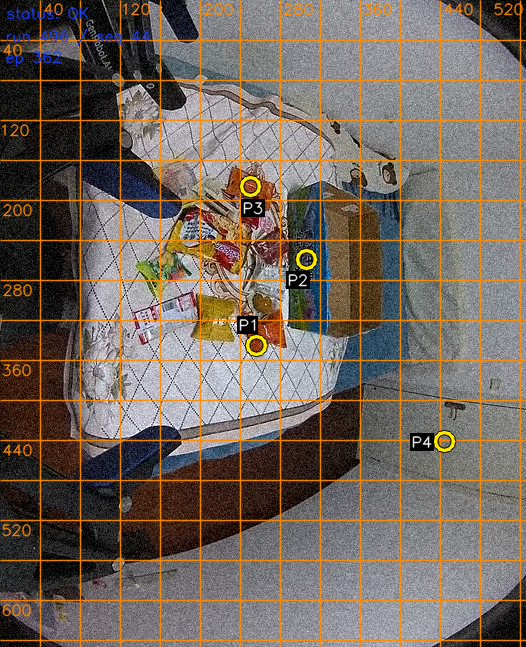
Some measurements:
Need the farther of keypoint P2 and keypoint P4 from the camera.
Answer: keypoint P4
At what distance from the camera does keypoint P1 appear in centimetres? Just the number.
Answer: 50.8
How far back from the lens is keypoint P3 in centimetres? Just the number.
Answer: 47.1
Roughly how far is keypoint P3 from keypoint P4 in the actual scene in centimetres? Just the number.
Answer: 228.5
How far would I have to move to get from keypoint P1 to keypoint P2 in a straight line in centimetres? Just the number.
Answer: 20.7
